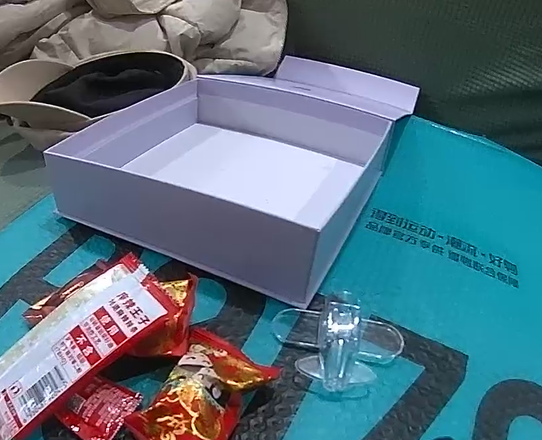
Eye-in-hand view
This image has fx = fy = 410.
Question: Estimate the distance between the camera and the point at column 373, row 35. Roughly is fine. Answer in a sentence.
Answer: The distance from the camera to the point at column 373, row 35 is 60 centimetres.

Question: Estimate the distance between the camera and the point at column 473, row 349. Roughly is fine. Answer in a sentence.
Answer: The distance from the camera to the point at column 473, row 349 is 23 centimetres.

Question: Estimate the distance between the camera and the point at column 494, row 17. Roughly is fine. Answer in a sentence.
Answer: The distance from the camera to the point at column 494, row 17 is 48 centimetres.

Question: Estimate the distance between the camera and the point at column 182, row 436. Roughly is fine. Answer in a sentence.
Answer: The distance from the camera to the point at column 182, row 436 is 15 centimetres.

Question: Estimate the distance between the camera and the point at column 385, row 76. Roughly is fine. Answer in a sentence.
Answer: The distance from the camera to the point at column 385, row 76 is 63 centimetres.

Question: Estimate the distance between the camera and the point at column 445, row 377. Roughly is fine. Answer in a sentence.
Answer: The distance from the camera to the point at column 445, row 377 is 21 centimetres.

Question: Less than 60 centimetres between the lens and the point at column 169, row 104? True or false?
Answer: true

